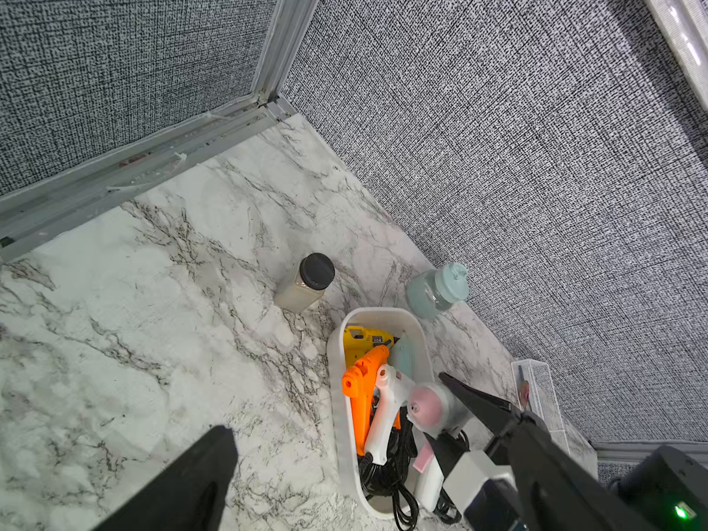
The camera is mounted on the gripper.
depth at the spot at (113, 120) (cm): 39.9
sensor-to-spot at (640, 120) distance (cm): 40.6
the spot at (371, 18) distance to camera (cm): 48.1
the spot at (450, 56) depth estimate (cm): 46.7
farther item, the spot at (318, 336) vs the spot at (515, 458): spot at (318, 336)
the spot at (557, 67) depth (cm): 41.7
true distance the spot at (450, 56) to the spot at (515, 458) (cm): 53.7
